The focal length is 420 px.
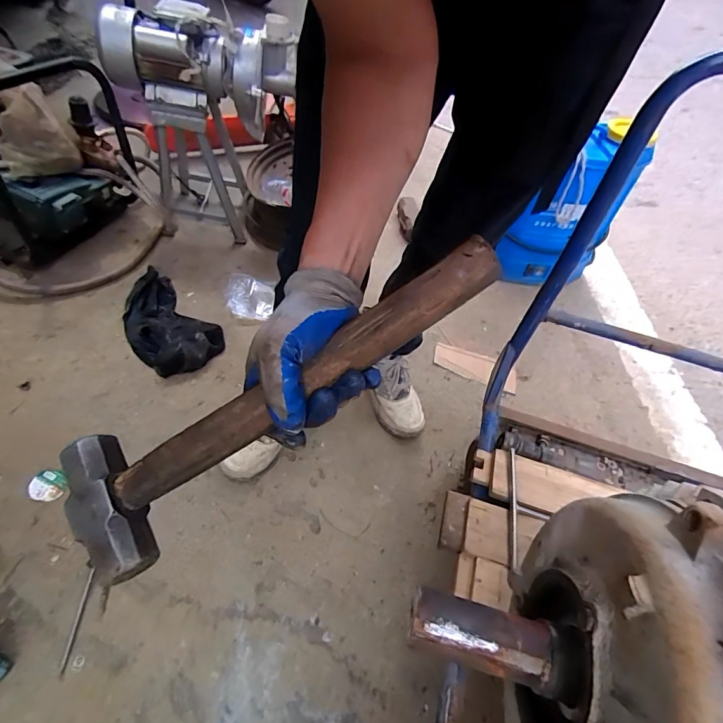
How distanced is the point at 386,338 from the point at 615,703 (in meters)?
0.278

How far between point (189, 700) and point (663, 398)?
1278 millimetres

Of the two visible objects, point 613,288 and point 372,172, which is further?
point 613,288

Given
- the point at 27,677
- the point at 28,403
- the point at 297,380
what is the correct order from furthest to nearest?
the point at 28,403
the point at 27,677
the point at 297,380

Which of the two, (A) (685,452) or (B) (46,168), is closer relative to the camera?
(B) (46,168)

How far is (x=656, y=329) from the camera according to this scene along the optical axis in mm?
1329

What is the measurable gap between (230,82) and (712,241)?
1.767 metres

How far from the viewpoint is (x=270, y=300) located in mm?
1172

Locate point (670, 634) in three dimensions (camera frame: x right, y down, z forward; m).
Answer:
(0.184, 0.162, 0.252)

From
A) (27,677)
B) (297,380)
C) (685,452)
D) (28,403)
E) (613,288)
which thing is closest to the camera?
(297,380)

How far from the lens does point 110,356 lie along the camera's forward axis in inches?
37.78

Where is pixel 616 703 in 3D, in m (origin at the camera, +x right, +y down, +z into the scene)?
(0.161, 0.216, 0.269)

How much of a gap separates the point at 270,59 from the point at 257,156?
33.3 centimetres

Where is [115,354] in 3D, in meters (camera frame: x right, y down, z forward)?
(-0.560, -0.017, 0.968)

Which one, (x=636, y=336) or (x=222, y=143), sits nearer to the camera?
(x=636, y=336)

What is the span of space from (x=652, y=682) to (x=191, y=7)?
1.177 m

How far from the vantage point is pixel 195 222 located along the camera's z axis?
119.9 centimetres

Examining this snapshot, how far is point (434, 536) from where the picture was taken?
2.845ft

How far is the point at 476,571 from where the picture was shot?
0.561 metres

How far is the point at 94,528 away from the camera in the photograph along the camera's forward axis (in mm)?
331

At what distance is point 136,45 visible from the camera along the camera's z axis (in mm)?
837

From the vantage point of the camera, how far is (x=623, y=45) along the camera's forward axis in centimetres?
40.6

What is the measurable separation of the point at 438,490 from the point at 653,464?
40.7 centimetres
